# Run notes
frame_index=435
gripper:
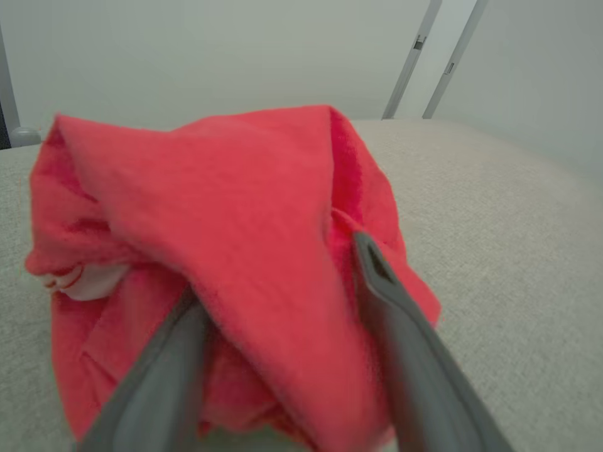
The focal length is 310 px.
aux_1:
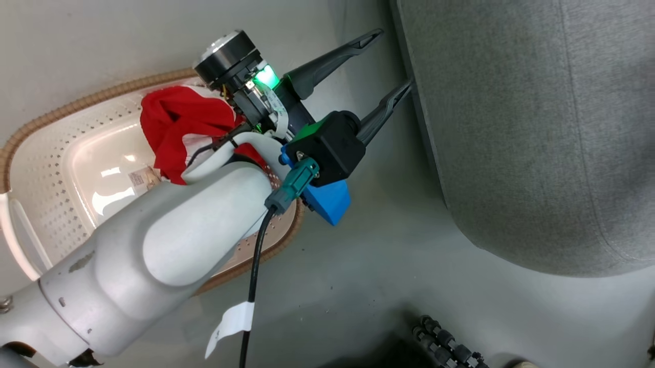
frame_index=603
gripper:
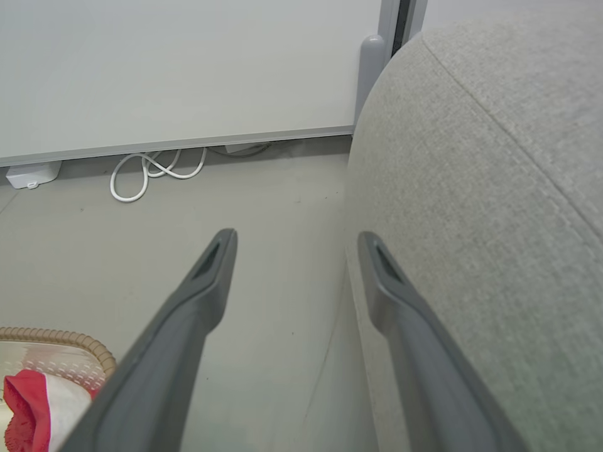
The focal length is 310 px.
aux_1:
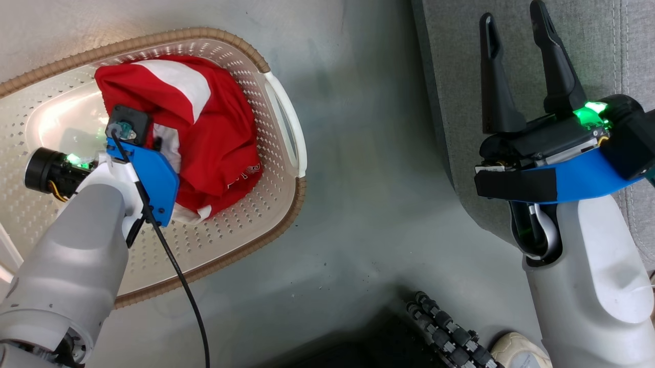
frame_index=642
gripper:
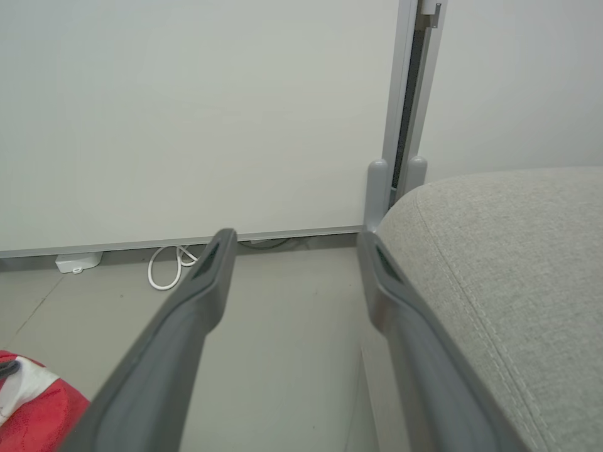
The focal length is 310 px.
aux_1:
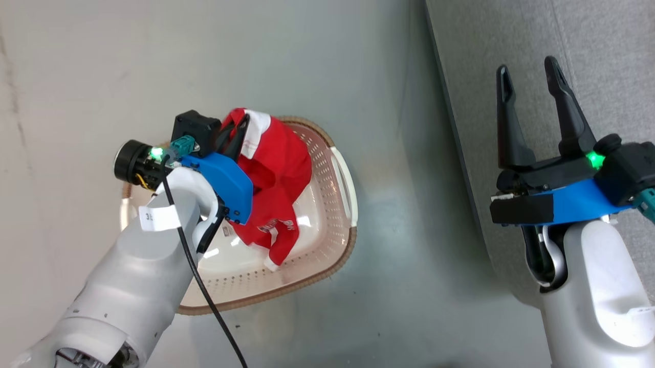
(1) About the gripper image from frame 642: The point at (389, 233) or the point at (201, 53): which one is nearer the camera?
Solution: The point at (389, 233)
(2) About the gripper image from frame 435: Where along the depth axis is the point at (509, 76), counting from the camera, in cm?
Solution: 68.3 cm
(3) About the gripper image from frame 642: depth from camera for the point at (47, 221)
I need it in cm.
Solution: 64.3 cm
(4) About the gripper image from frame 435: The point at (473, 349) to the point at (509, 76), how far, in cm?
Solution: 76.5 cm
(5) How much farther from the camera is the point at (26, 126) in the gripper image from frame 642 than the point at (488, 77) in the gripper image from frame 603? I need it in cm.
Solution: 37.0 cm
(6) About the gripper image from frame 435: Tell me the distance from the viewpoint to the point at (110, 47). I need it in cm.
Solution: 45.9 cm
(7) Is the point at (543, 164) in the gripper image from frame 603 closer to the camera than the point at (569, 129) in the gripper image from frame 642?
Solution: Yep
